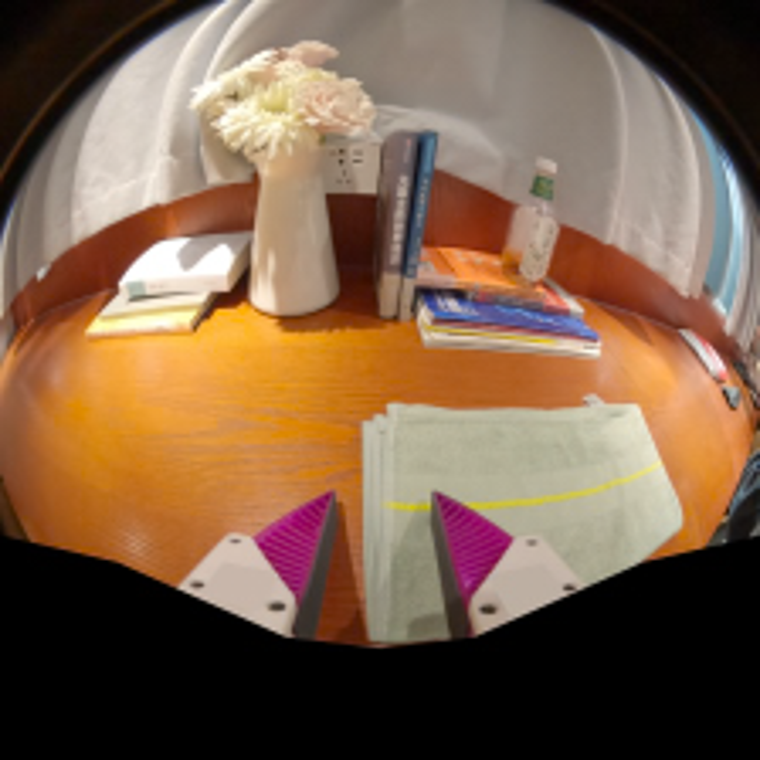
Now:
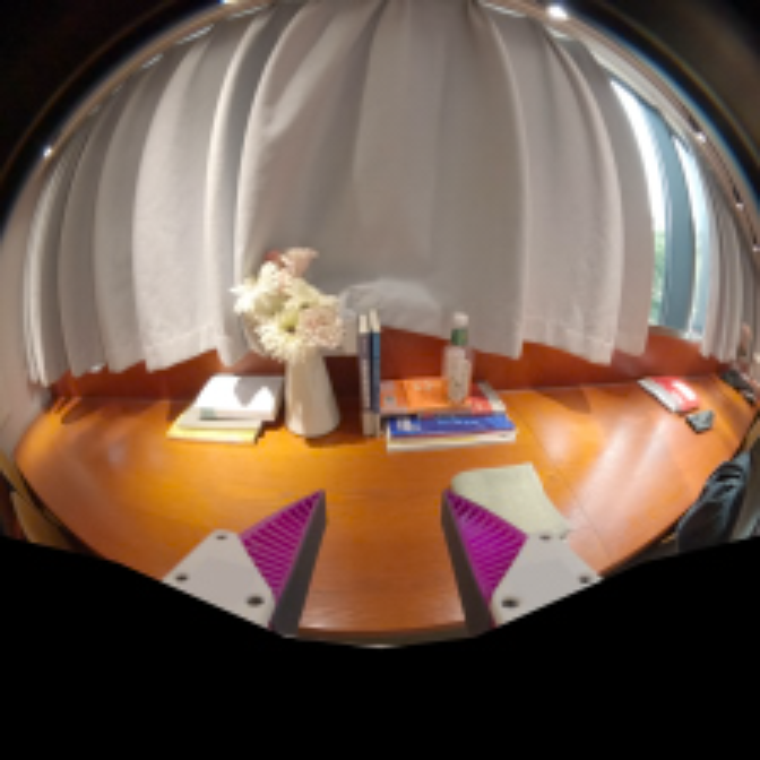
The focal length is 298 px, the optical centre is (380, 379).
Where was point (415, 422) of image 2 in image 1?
[465, 304]
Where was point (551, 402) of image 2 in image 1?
[613, 320]
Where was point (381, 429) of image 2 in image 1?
[412, 308]
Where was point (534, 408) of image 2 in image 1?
[601, 322]
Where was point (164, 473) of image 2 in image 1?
[70, 389]
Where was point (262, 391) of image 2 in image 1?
[219, 249]
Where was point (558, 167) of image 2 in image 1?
out of view
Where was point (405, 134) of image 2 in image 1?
out of view
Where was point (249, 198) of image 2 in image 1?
out of view
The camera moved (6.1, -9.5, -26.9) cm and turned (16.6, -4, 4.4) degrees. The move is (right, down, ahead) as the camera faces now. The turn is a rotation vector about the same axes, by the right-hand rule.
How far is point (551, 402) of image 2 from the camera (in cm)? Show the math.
Same point in image 1: (613, 320)
Lens distortion: too large to triangulate
Estimated depth ≈ 74.9 cm
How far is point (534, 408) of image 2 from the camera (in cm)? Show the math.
Same point in image 1: (601, 322)
Lens distortion: too large to triangulate
Estimated depth ≈ 72.6 cm
